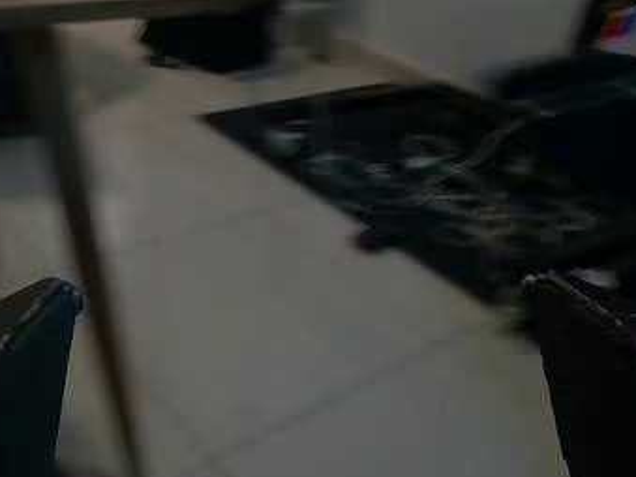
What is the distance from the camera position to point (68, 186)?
0.813 metres

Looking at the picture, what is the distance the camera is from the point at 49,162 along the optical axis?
80.1 cm

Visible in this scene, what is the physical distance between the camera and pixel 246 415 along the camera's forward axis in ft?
3.904

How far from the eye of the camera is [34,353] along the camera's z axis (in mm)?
84

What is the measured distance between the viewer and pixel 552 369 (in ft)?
0.337

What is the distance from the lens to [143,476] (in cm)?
102.5

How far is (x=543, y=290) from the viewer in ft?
0.366

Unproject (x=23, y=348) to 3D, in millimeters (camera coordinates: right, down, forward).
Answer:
(-32, 12, 82)

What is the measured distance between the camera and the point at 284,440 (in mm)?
1166

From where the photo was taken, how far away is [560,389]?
0.327 feet

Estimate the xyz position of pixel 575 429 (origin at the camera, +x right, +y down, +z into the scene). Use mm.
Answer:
(30, 22, 94)
